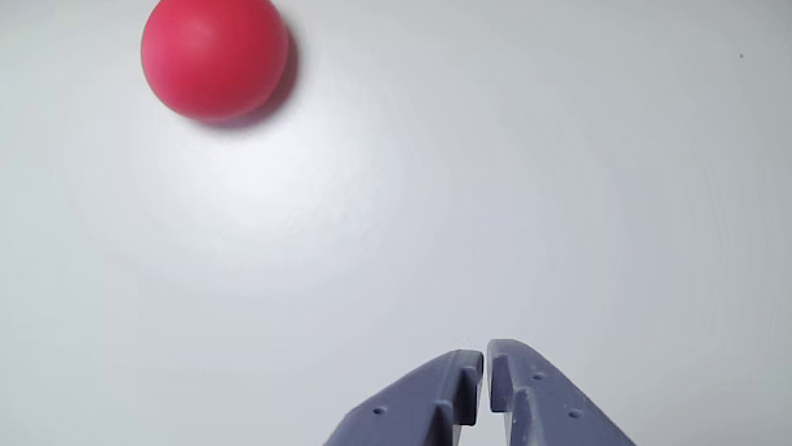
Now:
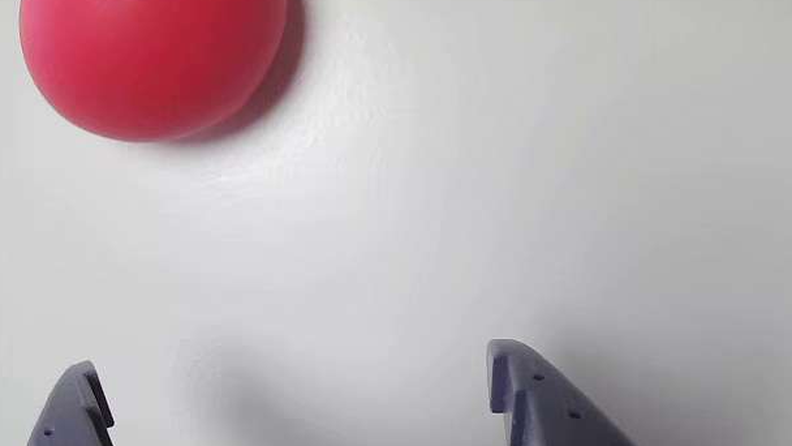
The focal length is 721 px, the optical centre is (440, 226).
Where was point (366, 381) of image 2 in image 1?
[347, 256]
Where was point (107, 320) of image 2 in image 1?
[186, 240]
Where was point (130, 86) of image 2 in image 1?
[212, 82]
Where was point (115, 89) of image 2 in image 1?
[204, 83]
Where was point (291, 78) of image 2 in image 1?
[292, 88]
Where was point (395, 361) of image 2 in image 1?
[363, 242]
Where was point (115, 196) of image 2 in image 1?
[190, 164]
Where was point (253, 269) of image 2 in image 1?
[277, 196]
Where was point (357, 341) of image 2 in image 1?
[340, 232]
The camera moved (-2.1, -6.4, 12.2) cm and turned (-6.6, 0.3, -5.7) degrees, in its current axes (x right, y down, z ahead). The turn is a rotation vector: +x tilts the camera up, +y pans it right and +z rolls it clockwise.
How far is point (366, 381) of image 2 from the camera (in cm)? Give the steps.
Match in image 1: (347, 256)
Lens distortion: small
With the camera's turn undone = (347, 256) rotated by (6.6, -0.3, 5.7) degrees = (345, 163)
Disparity in y = 163 - 381 = -218 px
Pixels from centre = 163 - 226 = -63 px
Depth = (focal length * move down - pixels from centre * move ahead) / disparity = (721 * (-6.4) - (-63) * 12.2) / (-218) = (-4614.4 - (-768.6)) / (-218) = -3845.8 / (-218) = 17.6 cm
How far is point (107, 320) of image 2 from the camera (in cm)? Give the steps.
Match in image 1: (186, 240)
Lens distortion: too large to triangulate
Depth by eye: about 17.2 cm
